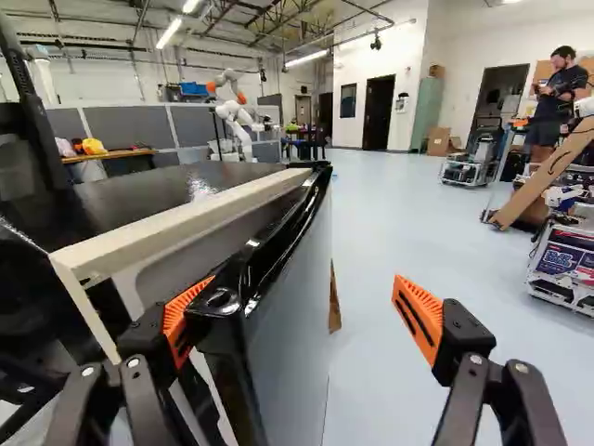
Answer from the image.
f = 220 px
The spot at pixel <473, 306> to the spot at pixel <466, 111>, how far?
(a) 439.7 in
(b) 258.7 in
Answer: b
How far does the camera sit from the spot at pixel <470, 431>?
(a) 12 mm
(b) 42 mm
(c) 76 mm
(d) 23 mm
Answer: c
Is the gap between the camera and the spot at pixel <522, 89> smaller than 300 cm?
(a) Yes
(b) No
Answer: b
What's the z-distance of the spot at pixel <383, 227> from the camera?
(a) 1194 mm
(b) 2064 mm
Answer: b
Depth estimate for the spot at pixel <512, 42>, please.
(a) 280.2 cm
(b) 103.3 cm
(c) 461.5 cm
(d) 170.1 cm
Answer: c
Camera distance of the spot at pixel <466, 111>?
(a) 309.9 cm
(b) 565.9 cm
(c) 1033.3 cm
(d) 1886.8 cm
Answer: b
